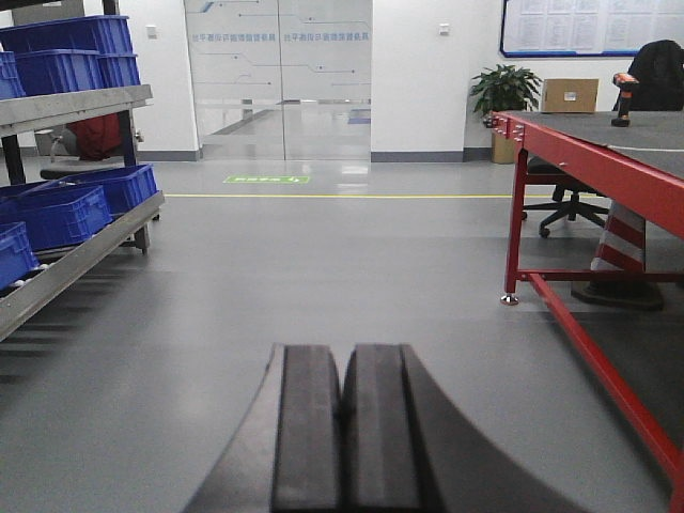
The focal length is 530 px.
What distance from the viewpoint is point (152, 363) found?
1.835m

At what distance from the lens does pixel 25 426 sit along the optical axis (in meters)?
1.526

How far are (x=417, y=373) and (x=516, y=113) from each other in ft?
8.396

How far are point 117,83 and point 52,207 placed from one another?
647mm

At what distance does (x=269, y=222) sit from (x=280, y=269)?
812 mm

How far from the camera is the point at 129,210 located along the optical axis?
2.390 metres

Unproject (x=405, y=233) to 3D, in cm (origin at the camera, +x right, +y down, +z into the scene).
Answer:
(38.1, -3.4, 315.5)

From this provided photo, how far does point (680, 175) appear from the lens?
1.058 meters

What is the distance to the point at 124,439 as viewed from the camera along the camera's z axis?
57.99 inches

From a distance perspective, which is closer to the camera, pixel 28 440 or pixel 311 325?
pixel 28 440

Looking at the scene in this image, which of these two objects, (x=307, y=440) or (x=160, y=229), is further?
(x=160, y=229)

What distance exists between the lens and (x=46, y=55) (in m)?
1.789

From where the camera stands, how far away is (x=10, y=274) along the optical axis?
1.670 metres

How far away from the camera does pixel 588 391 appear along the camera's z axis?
166.0cm

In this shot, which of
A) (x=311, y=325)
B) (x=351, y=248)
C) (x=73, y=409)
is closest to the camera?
(x=73, y=409)

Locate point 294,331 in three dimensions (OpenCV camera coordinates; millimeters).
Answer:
(-186, 361, 2036)

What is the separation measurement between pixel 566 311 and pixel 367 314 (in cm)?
75.5
